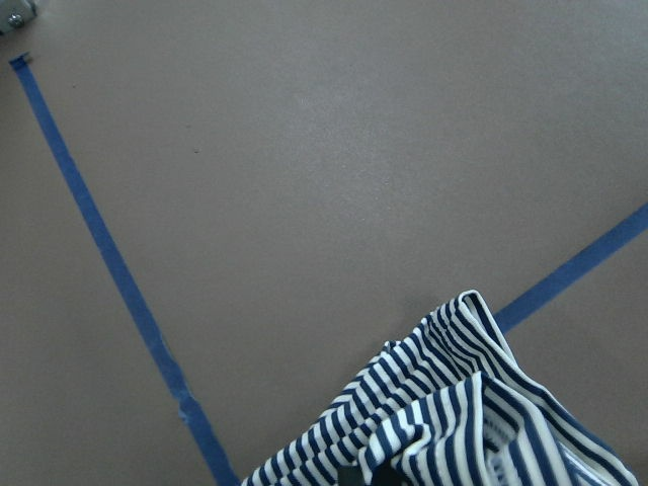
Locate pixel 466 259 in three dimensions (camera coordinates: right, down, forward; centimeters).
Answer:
(7.3, 0.9, 24.1)

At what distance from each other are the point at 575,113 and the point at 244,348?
0.22 meters

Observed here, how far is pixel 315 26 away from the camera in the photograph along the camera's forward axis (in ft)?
1.04

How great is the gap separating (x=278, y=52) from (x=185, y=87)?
67 mm

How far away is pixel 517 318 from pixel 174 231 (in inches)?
7.54

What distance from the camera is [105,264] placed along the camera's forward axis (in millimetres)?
271

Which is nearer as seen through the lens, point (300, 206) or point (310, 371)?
point (310, 371)

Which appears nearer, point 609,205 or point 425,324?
point 425,324

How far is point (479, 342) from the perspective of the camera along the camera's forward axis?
7.99 inches

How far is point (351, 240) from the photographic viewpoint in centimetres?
25.4

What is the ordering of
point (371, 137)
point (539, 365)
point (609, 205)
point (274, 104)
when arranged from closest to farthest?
point (539, 365) < point (609, 205) < point (371, 137) < point (274, 104)

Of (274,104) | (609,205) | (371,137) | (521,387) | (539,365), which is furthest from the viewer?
(274,104)

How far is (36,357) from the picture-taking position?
0.25 metres

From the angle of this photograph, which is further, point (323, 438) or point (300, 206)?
point (300, 206)

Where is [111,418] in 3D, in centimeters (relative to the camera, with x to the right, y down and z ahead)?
(-10.8, 9.0, 23.6)

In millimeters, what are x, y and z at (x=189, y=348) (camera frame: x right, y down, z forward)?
(-71, 56, 244)

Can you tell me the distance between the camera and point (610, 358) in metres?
0.21

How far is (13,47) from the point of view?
0.35 m

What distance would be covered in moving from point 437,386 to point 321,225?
104mm

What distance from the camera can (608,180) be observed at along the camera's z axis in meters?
0.25

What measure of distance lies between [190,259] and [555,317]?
0.630 ft

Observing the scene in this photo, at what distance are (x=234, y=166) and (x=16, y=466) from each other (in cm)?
19.4

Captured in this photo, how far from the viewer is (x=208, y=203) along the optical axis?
277 millimetres
